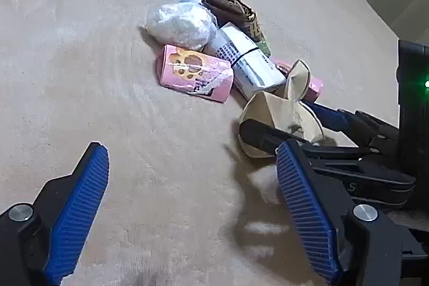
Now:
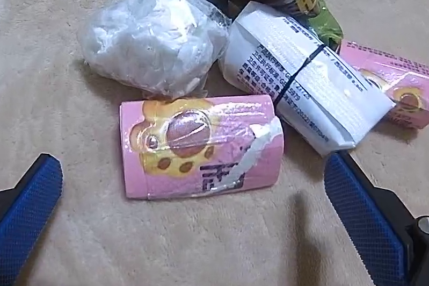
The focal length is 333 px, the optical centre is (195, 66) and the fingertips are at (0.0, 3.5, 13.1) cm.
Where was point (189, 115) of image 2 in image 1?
[195, 57]
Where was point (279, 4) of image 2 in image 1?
[242, 27]
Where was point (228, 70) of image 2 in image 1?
[212, 49]
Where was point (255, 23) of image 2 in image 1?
[229, 31]
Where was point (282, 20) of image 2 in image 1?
[241, 33]
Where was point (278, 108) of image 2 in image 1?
[233, 67]
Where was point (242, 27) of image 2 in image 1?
[223, 31]
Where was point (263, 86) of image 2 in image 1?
[227, 57]
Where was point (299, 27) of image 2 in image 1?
[249, 38]
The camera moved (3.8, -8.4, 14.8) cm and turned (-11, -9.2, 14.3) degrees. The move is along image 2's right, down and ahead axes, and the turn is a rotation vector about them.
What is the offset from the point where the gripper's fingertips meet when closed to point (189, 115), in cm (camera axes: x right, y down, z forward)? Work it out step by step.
In image 1: (195, 57)
Lens distortion: small
With the camera's turn undone = (195, 57) rotated by (11, 9.2, -14.3) degrees = (239, -15)
Disparity in y = -15 − 115 = -130 px
Pixels from centre = -15 − 66 = -81 px
Depth = (focal length × move down − pixels from centre × move ahead) / disparity = (333 × (-8.4) − (-81) × 14.8) / (-130) = (-2797.2 − (-1198.8)) / (-130) = -1598.4 / (-130) = 12.3 cm
Right of the camera = (x − centre x) × depth / focal length = (189 − 195) × 12.3 / 333 = -0.2 cm
Down from the camera = (y − centre y) × depth / focal length = (115 − 66) × 12.3 / 333 = 1.8 cm
From the fingertips = (right, down, depth) − fingertips = (-0.2, 1.8, 12.3) − (0.0, 3.5, 13.1) = (-0.2, -1.7, -0.8) cm
Between the fingers? maybe
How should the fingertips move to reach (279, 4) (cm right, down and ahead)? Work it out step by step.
In image 1: (242, 27)
Lens distortion: small
With the camera's turn undone = (242, 27) rotated by (11, 9.2, -14.3) degrees = (281, -61)
Disparity in y = -61 − 4 = -65 px
Pixels from centre = -61 − 66 = -127 px
Depth = (focal length × move down − pixels from centre × move ahead) / disparity = (333 × (-8.4) − (-127) × 14.8) / (-65) = (-2797.2 − (-1879.6)) / (-65) = -917.6 / (-65) = 14.1 cm
Right of the camera = (x − centre x) × depth / focal length = (279 − 195) × 14.1 / 333 = 3.6 cm
Down from the camera = (y − centre y) × depth / focal length = (4 − 66) × 14.1 / 333 = -2.6 cm
From the fingertips = (right, down, depth) − fingertips = (3.6, -2.6, 14.1) − (0.0, 3.5, 13.1) = (3.6, -6.1, 1.0) cm
Between the fingers? no
